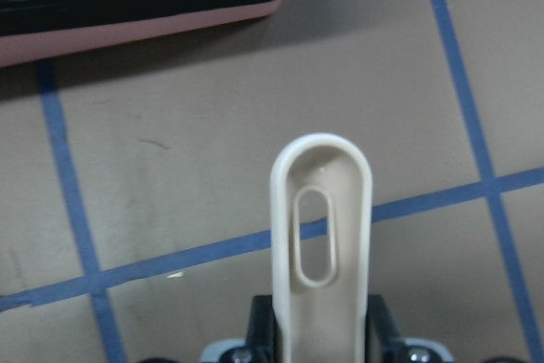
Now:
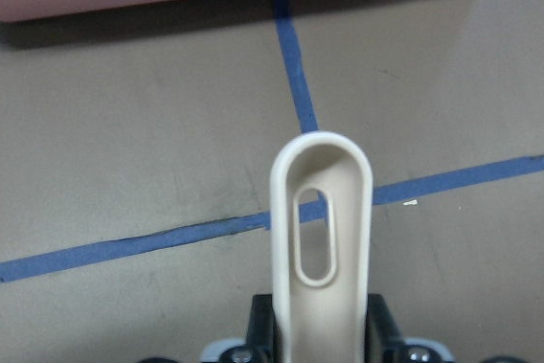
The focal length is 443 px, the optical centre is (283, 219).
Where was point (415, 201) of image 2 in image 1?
[180, 273]
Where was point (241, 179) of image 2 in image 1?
[7, 259]
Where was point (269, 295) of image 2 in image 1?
on the gripper
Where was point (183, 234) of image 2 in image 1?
out of view
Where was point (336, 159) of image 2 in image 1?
moved
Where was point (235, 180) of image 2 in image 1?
[0, 260]
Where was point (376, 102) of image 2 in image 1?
[142, 173]
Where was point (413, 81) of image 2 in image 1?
[180, 150]
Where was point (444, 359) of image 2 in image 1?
on the gripper
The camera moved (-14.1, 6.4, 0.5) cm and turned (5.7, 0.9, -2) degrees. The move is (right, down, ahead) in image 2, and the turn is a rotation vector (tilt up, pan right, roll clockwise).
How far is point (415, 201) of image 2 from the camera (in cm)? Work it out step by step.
In image 1: (180, 273)
Lens distortion: small
Without the rotation = (180, 273) rotated by (-5.7, -0.9, 2) degrees = (168, 315)
Disparity in x = 168 − 415 = -247 px
Pixels from centre = 168 − 283 = -115 px
Depth = (focal length × move right − pixels from centre × move ahead) / disparity = (443 × (-14.1) − (-115) × 0.5) / (-247) = (-6246.3 − (-57.5)) / (-247) = -6188.8 / (-247) = 25.1 cm
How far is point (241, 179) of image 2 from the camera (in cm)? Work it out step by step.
In image 1: (7, 259)
Lens distortion: small
Without the rotation = (7, 259) rotated by (-5.7, -0.9, 2) degrees = (-9, 295)
Disparity in x = -9 − 241 = -250 px
Pixels from centre = -9 − 283 = -292 px
Depth = (focal length × move right − pixels from centre × move ahead) / disparity = (443 × (-14.1) − (-292) × 0.5) / (-250) = (-6246.3 − (-146)) / (-250) = -6100.3 / (-250) = 24.4 cm
